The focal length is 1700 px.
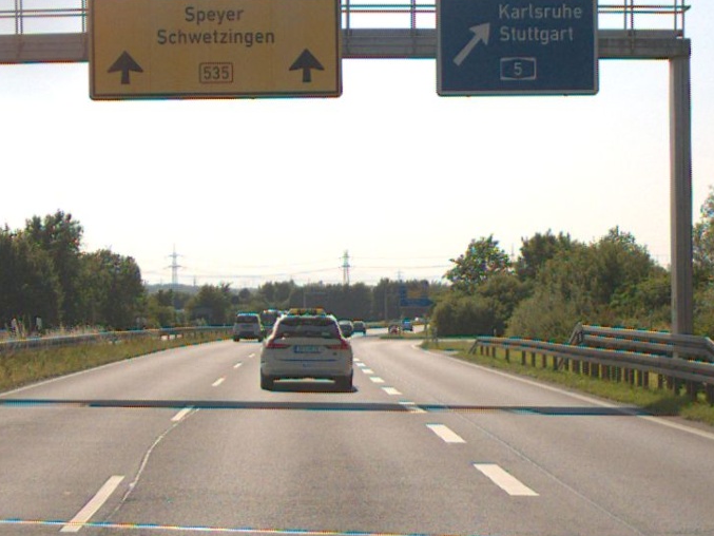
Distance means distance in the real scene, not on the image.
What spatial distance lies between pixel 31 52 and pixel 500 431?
1681cm

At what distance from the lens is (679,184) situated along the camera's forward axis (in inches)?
1417

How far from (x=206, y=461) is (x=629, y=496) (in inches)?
189

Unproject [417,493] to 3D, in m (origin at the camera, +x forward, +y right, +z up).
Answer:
(14.60, 0.52, -1.84)

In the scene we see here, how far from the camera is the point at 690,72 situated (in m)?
36.1

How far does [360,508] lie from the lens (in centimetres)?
1356

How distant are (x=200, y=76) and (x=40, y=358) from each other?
10641 mm

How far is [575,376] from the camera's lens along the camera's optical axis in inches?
1502

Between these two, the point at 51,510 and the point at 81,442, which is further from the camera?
the point at 81,442

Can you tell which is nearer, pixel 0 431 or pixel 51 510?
pixel 51 510

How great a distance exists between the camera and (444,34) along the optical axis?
3560 centimetres

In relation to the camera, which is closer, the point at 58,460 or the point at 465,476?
the point at 465,476

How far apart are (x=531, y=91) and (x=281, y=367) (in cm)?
795

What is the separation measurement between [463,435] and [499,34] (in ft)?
51.2

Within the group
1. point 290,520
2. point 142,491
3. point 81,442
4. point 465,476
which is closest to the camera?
point 290,520

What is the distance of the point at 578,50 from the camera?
3565cm

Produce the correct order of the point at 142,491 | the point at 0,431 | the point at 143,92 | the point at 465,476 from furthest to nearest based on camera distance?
the point at 143,92, the point at 0,431, the point at 465,476, the point at 142,491

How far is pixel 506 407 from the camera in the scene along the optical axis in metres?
28.1

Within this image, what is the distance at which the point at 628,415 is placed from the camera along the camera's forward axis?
26.5m

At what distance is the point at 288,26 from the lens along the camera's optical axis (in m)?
35.4

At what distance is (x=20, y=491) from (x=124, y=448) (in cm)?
457

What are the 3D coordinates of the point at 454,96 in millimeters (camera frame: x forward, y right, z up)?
(35326, 2000, 3367)

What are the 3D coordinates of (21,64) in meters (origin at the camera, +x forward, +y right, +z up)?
(35.62, -7.03, 4.06)
